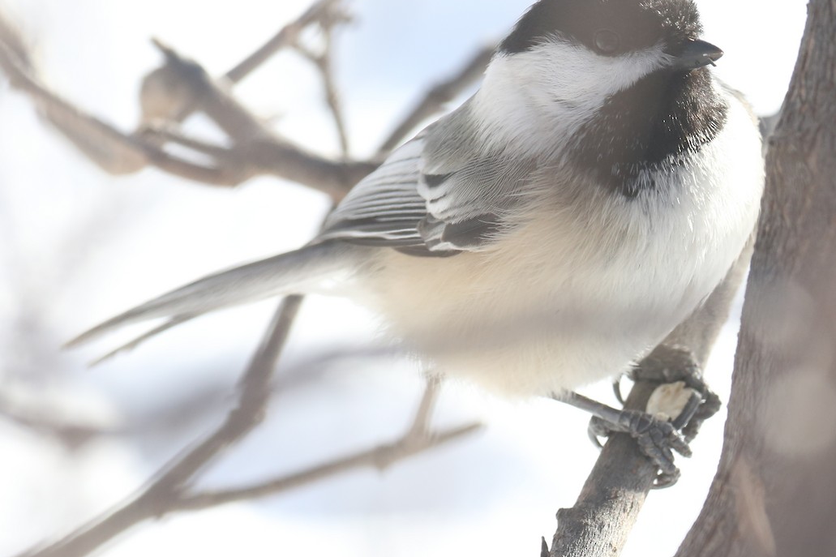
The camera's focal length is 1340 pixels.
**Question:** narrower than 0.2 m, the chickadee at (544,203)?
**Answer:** yes

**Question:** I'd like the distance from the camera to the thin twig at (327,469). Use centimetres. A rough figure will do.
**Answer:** I'd estimate 20 cm.

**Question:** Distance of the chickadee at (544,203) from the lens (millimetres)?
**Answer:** 230 mm from the camera.

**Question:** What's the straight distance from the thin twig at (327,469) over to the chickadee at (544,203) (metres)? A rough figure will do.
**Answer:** Around 0.06 m, point to point.

